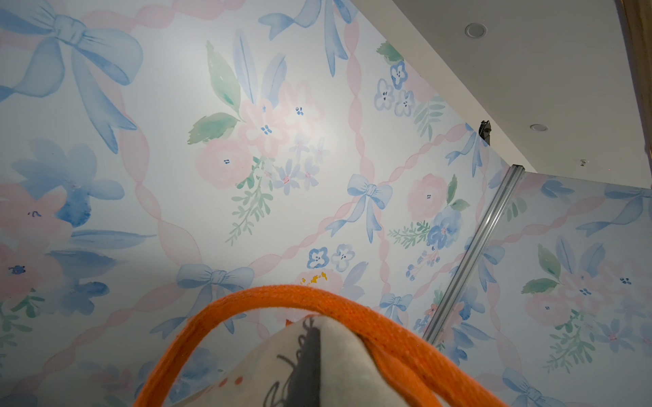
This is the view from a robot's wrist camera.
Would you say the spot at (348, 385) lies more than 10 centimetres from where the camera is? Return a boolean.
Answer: false
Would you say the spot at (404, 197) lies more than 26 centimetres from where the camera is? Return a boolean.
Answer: true
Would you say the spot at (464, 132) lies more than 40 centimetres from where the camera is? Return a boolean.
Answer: true
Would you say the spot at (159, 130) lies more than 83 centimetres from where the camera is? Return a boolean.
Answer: false
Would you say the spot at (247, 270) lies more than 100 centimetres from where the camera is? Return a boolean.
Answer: false
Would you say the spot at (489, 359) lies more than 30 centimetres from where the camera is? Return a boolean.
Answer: true
